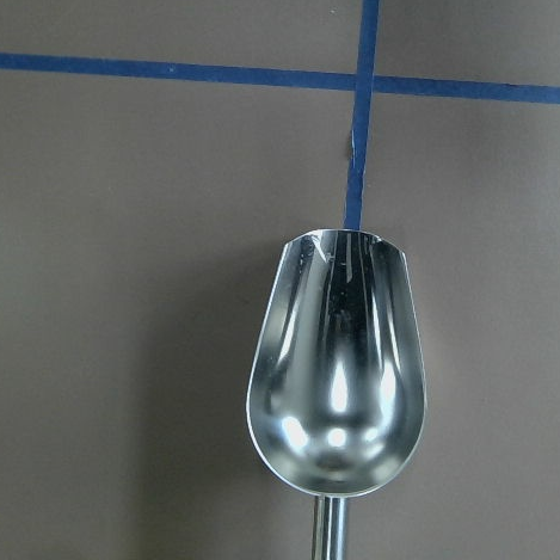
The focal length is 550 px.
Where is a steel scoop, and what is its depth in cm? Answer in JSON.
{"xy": [338, 368], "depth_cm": 30.9}
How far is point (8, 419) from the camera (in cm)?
35.1
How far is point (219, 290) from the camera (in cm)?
34.4
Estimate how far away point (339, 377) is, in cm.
30.8
